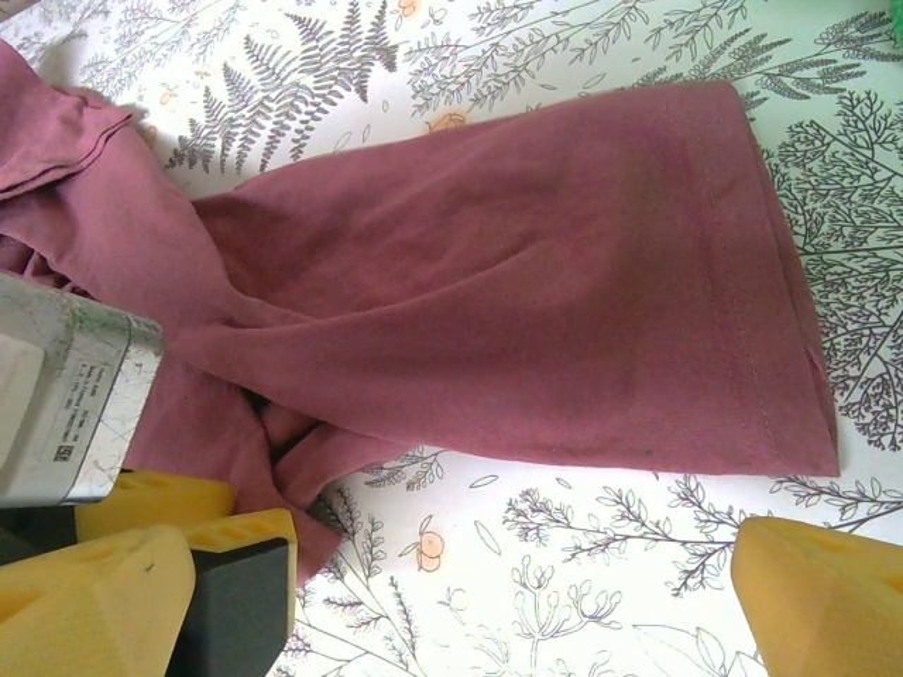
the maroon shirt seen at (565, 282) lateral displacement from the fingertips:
Right 3.6cm
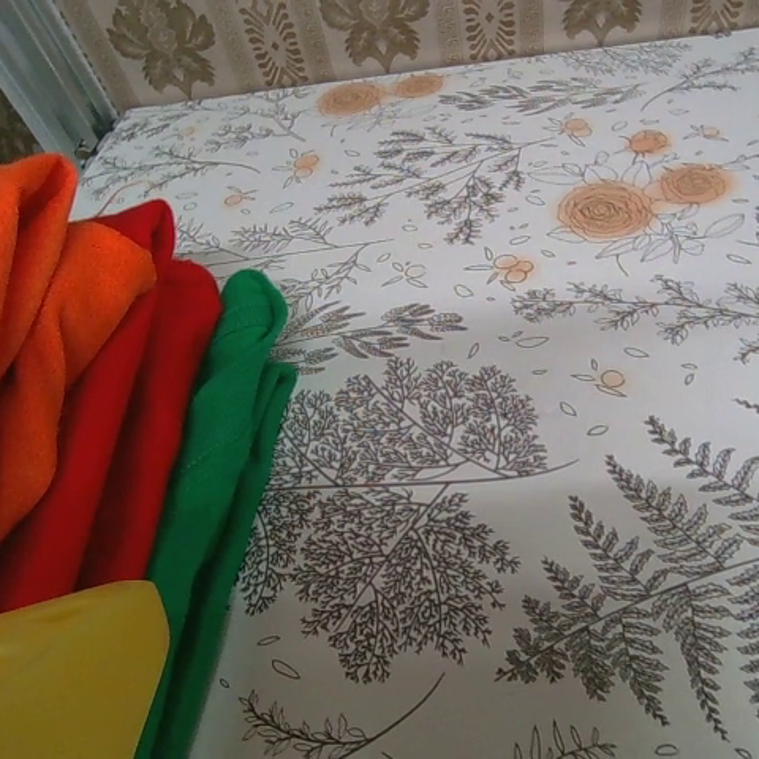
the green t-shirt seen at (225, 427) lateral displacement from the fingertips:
Left 7.2cm
